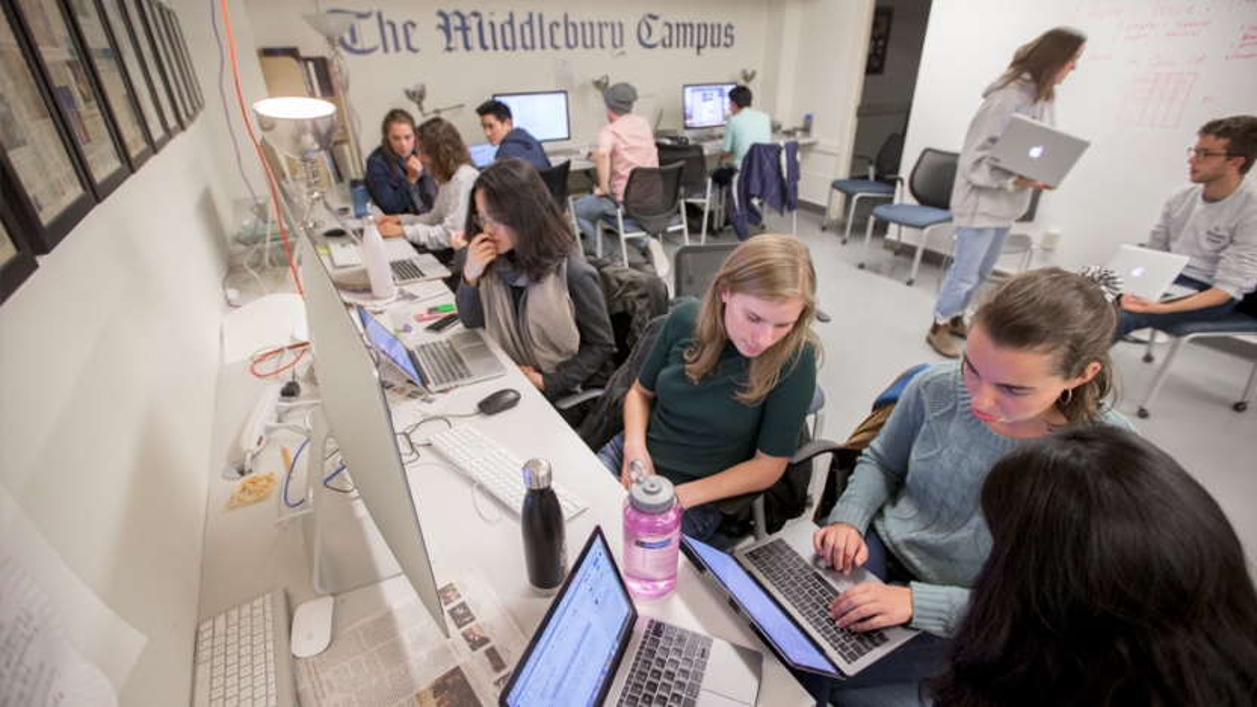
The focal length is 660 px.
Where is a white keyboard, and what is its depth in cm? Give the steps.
Position in the image: (494, 467)
Edge pixels: (437, 434), (574, 514)
Apparent span = sqrt((574 - 437)^2 + (514 - 434)^2) = 159 px
Physical span: about 30.4 cm
Distance = focal length * physical span / apparent span = 660 * 30.4 / 159 = 126.2 cm
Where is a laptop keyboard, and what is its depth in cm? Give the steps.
Position in the image: (810, 597)
Edge pixels: (760, 546), (866, 654)
Apparent span = sqrt((866 - 760)^2 + (654 - 546)^2) = 151 px
Physical span: about 24.4 cm
Distance = focal length * physical span / apparent span = 660 * 24.4 / 151 = 106.6 cm
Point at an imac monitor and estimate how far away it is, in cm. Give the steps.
Position in the image: (363, 461)
Edge pixels: (308, 237), (444, 633)
Apparent span = sqrt((444 - 308)^2 + (633 - 237)^2) = 419 px
Physical span: about 56.4 cm
Distance = focal length * physical span / apparent span = 660 * 56.4 / 419 = 88.8 cm
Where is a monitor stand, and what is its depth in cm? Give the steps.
Position in the image: (339, 527)
Edge pixels: (315, 408), (357, 588)
Apparent span = sqrt((357 - 315)^2 + (588 - 408)^2) = 185 px
Physical span: about 30.0 cm
Distance = focal length * physical span / apparent span = 660 * 30.0 / 185 = 107.0 cm
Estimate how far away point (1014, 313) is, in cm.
103.6
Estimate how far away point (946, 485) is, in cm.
118.7
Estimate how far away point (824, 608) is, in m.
1.035
